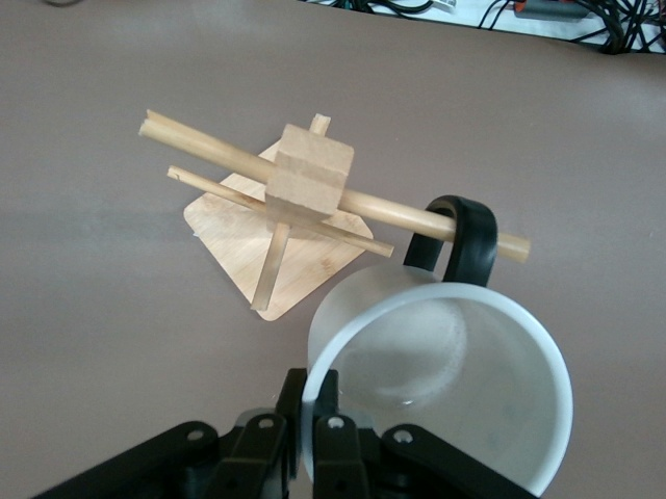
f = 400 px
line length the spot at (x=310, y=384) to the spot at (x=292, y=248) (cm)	33.7
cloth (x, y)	Not in frame.
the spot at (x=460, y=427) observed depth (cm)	17.9
